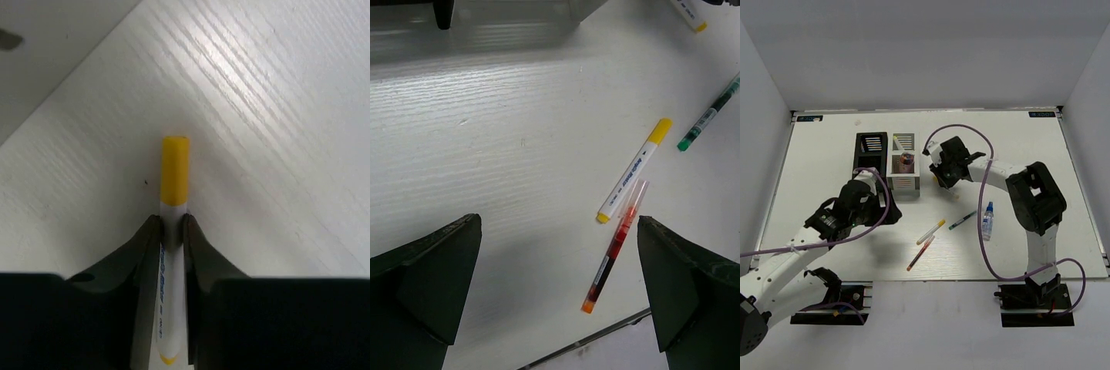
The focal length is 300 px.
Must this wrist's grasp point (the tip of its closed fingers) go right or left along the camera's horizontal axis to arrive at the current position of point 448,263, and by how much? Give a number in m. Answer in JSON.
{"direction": "left", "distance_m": 0.041}

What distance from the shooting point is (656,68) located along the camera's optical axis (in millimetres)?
291

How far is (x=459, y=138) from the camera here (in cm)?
23.4

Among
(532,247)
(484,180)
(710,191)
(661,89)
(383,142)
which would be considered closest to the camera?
(383,142)

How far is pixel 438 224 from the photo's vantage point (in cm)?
23.5

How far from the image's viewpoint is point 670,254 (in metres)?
0.10

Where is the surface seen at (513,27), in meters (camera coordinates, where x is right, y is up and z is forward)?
(-0.033, 0.123, 0.237)

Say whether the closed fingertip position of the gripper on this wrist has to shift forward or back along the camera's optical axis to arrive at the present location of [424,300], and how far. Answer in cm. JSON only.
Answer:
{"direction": "back", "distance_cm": 5.4}

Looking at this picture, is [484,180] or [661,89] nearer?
[484,180]

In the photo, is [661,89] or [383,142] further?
[661,89]

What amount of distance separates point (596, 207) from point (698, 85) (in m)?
0.17

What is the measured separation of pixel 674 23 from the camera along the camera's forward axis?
0.29 m

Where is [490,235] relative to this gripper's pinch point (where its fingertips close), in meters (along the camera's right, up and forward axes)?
(-0.054, -0.023, 0.102)

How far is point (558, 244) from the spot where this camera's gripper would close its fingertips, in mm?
131

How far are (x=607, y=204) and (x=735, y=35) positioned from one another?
0.24 metres

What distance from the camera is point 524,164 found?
10.02 inches

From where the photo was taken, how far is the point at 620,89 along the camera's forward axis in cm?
27.9

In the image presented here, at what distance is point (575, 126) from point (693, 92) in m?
0.14

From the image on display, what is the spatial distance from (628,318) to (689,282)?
0.875 ft

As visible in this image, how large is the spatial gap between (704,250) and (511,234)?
0.18m

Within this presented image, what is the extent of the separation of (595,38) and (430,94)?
14.6 centimetres

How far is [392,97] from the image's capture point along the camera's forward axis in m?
0.21

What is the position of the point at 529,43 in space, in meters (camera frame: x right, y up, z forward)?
(-0.020, 0.113, 0.244)

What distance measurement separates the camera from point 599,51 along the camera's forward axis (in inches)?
10.52

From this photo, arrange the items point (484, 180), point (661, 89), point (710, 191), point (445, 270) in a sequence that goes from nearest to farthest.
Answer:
point (445, 270) → point (484, 180) → point (661, 89) → point (710, 191)

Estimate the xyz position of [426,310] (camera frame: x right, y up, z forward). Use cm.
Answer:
(-4.0, -4.0, 9.6)

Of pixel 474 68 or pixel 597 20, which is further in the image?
pixel 597 20
